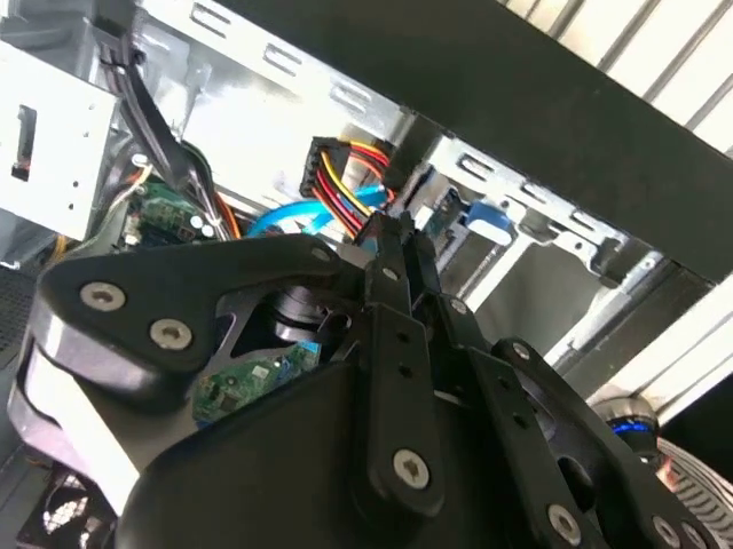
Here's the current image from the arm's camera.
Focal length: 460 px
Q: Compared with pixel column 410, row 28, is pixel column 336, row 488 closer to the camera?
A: yes
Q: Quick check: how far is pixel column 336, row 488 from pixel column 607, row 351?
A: Taking depth into account, pixel column 336, row 488 and pixel column 607, row 351 are 15.9 cm apart.
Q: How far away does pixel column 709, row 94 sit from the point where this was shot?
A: The picture puts pixel column 709, row 94 at a depth of 29.8 cm.
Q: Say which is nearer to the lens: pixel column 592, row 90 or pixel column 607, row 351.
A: Pixel column 592, row 90 and pixel column 607, row 351 differ in depth, and the closer of them is pixel column 592, row 90.
